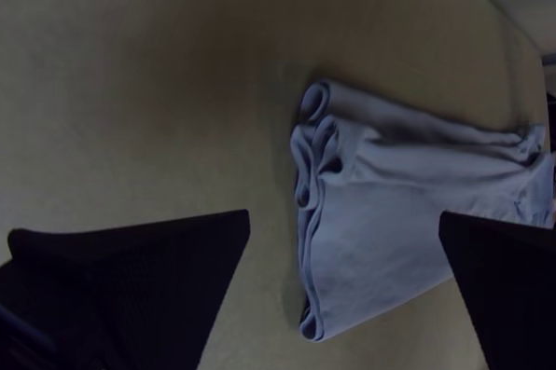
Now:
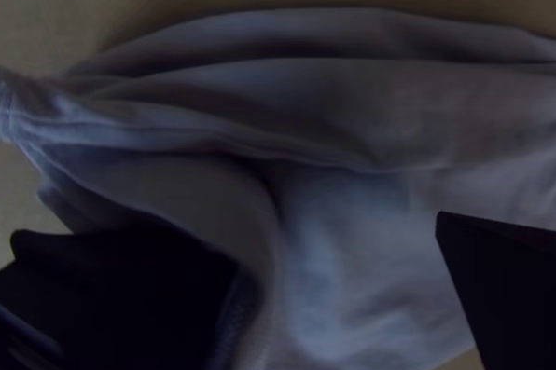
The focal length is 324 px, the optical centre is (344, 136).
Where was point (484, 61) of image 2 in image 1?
[452, 144]
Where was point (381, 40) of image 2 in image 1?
[422, 131]
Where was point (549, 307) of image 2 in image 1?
on the gripper
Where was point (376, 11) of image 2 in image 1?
[421, 117]
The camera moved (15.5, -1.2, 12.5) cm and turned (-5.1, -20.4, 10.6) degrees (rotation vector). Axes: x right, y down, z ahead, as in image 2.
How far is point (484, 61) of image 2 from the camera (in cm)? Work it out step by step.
Match in image 1: (452, 144)
Lens distortion: too large to triangulate
Estimated depth ~ 15.6 cm
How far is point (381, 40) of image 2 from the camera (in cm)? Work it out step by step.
Match in image 1: (422, 131)
Lens distortion: small
Corrected for the turn = (422, 131) rotated by (5.1, 20.4, -10.6) degrees = (557, 70)
Shift in x = 557 - 381 = 176 px
Pixels from centre = 557 - 344 = 213 px
Depth = (focal length * move right - pixels from centre * move ahead) / shift = (324 * 15.5 - 213 * 12.5) / 176 = (5022 - 2662.5) / 176 = 2359.5 / 176 = 13.4 cm
